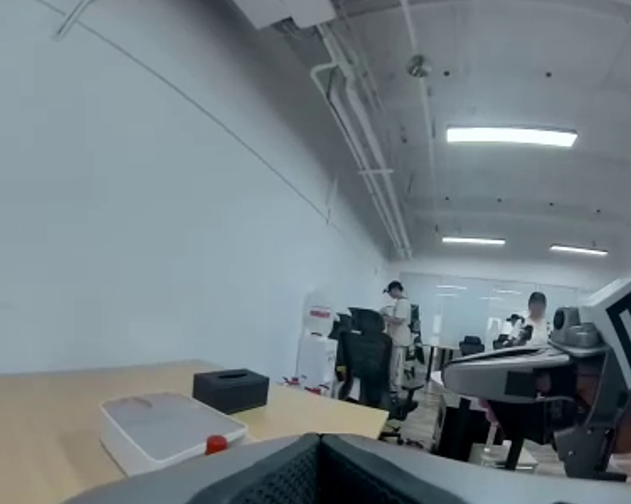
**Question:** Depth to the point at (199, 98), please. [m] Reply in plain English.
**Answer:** Looks like 1.33m.

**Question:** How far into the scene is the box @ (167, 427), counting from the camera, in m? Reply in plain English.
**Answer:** Approximately 0.34m.

